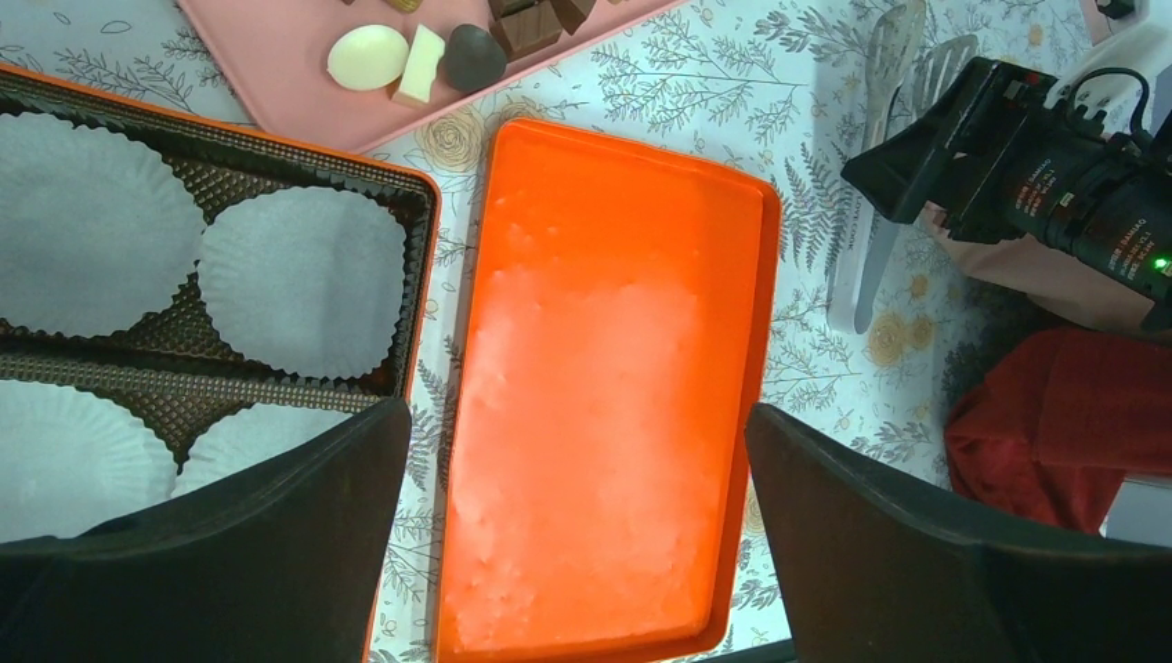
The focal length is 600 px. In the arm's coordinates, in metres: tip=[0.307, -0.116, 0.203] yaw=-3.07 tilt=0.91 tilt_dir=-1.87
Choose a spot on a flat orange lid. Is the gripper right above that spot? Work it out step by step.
Flat orange lid: at (594, 373)
Going straight down, the gripper lands at: (431, 356)
Error right in the image ≈ 0.099 m
Error up in the image ≈ -0.013 m
Image right, in the arm's axes = (cos(yaw), sin(yaw)) = (cos(-3.07), sin(-3.07)) = (-0.997, -0.072)
Image up, in the arm's axes = (-sin(yaw), cos(yaw)) = (0.072, -0.997)
Move = error right × image right + error up × image up = 0.099 × (-0.997, -0.072) + (-0.013) × (0.072, -0.997) = (-0.100, 0.006) m
Target = tip + move = (0.307, -0.116) + (-0.100, 0.006) = (0.207, -0.110) m
Length of the move = √((-0.100)² + 0.006²) = 0.100 m
Lined up (within 0.02 m)? 0.100 ≥ 0.02, so no
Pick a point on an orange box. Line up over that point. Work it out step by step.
Orange box: at (422, 207)
Going straight down, the gripper lands at: (431, 356)
Error right in the image ≈ -0.011 m
Error up in the image ≈ 0.075 m
Image right, in the arm's axes = (cos(yaw), sin(yaw)) = (cos(-3.07), sin(-3.07)) = (-0.997, -0.072)
Image up, in the arm's axes = (-sin(yaw), cos(yaw)) = (0.072, -0.997)
Move = error right × image right + error up × image up = -0.011 × (-0.997, -0.072) + 0.075 × (0.072, -0.997) = (0.016, -0.074) m
Target = tip + move = (0.307, -0.116) + (0.016, -0.074) = (0.323, -0.190) m
Length of the move = √(0.016² + (-0.074)²) = 0.076 m
Lined up already (within 0.02 m)? 0.076 ≥ 0.02, so no
